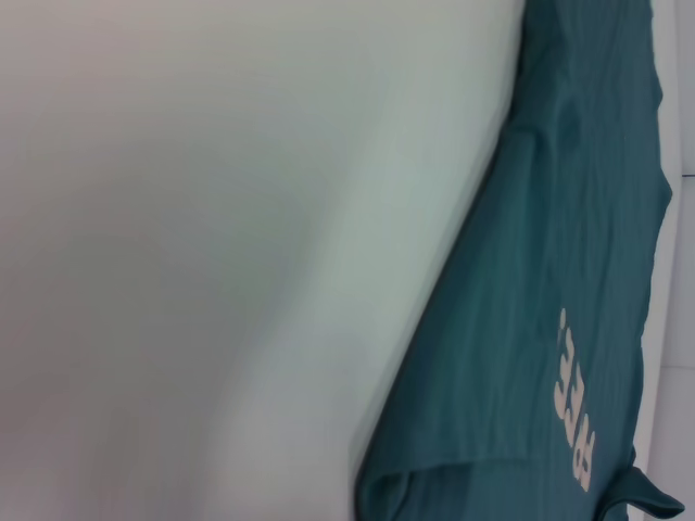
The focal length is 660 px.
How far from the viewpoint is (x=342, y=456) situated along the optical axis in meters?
0.179

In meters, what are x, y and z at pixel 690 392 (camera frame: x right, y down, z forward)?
(0.498, 0.181, 0.952)

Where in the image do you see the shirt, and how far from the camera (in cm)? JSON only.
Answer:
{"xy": [566, 217], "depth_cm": 39.9}

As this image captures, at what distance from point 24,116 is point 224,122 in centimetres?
4.3

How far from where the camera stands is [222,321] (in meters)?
0.132

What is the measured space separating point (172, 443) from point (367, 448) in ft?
0.273

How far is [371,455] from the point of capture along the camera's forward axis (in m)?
0.193

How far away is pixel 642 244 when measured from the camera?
70.1 cm

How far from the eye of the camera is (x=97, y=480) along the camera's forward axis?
4.22 inches

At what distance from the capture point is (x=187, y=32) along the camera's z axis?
121 mm

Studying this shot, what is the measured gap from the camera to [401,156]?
0.204 meters

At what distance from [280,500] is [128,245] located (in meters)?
0.075

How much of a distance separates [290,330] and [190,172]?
0.156 ft

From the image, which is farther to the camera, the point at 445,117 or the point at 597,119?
the point at 597,119

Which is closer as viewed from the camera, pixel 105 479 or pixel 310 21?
pixel 105 479

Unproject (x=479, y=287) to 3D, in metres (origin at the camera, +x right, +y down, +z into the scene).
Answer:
(0.051, 0.008, 0.243)

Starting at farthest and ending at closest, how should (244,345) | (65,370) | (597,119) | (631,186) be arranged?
(631,186) > (597,119) > (244,345) > (65,370)

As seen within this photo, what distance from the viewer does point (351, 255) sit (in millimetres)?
178
